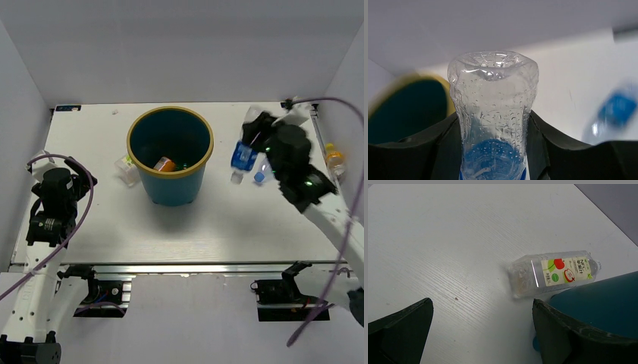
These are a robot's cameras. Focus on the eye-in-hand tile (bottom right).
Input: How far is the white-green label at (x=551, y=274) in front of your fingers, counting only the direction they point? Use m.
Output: Depth-wise, along the approach, the white-green label at (x=551, y=274) lies in front of the fingers by 0.150 m.
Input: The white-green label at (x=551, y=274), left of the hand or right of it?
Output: Compared with the jaws, the white-green label at (x=551, y=274) is off to the right.
